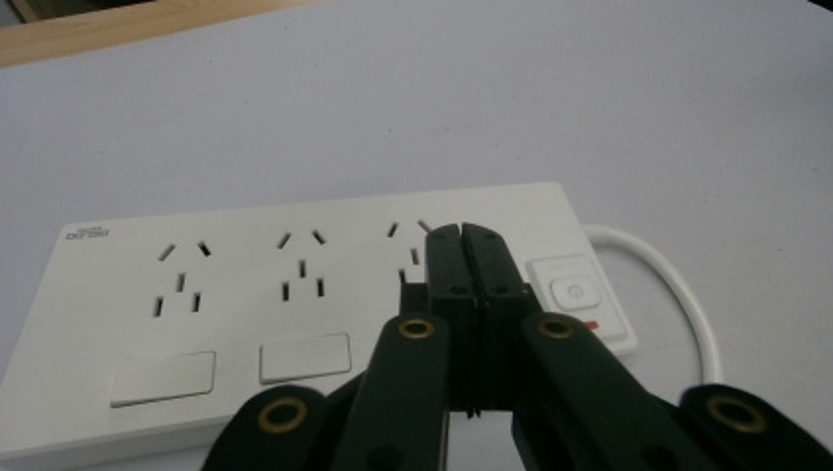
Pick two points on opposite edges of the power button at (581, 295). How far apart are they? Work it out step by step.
Physical span: about 1.8 cm
Endpoints: (553, 295), (598, 295)
Apparent span = 598 - 553 = 45 px
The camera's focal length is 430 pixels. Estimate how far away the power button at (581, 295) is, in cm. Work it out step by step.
Distance from the camera = focal length * physical span / apparent span = 430 * 1.8 / 45 = 17.2 cm
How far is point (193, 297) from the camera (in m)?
0.153
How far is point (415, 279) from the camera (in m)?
0.165
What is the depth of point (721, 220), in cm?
23.0
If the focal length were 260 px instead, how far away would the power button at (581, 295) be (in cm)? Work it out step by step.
Distance from the camera = focal length * physical span / apparent span = 260 * 1.8 / 45 = 10.4 cm
